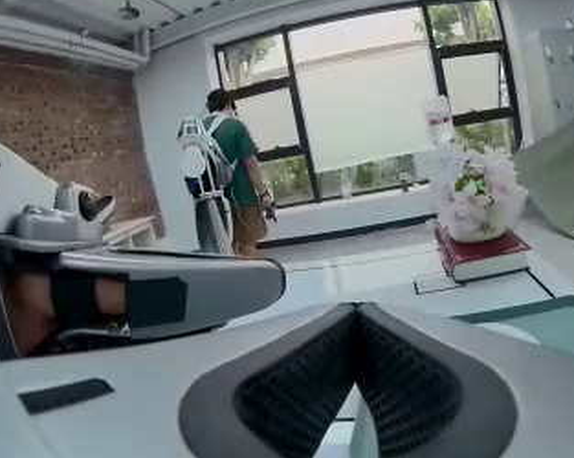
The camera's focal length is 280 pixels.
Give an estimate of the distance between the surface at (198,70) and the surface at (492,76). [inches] Roughly 140.4 inches.
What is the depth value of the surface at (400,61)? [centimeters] Maybe 255.2 centimeters.
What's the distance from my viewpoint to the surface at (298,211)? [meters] Its depth is about 3.177 meters.
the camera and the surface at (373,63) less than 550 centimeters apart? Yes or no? Yes
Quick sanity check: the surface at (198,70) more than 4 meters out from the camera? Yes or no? No
